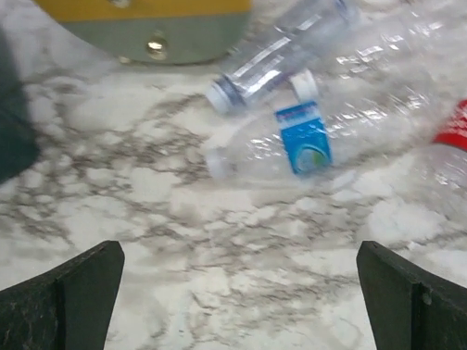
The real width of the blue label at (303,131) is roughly 39 millimeters.
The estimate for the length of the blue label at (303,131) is 62 millimeters.
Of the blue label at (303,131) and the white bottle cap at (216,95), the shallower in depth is the blue label.
